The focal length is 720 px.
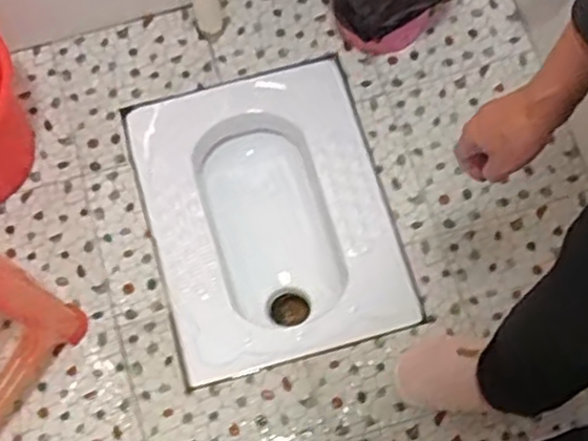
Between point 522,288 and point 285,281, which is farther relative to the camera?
point 285,281

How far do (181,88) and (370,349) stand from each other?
2.048 feet

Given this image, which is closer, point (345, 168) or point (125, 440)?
point (125, 440)

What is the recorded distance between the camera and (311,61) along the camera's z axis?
4.786 feet

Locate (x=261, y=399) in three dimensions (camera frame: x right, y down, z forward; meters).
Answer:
(-0.055, 0.308, 1.206)

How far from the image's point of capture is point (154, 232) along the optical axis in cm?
133.1

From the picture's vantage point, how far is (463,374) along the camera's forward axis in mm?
1215

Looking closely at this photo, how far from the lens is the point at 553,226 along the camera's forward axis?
131.1cm

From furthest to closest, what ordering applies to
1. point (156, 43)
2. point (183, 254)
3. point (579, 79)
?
point (156, 43), point (183, 254), point (579, 79)

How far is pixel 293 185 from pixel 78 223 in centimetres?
43.9

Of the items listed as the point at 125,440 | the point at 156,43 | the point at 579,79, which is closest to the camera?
the point at 579,79

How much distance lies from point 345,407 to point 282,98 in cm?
59.4

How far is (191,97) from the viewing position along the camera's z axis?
56.25 inches

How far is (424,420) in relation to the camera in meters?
1.196

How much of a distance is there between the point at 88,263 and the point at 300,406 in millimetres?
462

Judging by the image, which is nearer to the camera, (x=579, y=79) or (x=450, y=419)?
(x=579, y=79)

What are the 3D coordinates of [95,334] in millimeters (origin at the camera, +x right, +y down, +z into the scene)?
(-353, 203, 1253)

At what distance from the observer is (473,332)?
123.6 centimetres

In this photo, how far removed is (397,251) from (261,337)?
0.961 feet

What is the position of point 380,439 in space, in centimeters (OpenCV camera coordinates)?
(14.7, 37.3, 119.2)

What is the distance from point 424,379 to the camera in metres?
1.217

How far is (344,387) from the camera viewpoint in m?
1.220

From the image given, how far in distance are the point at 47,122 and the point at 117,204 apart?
216 millimetres
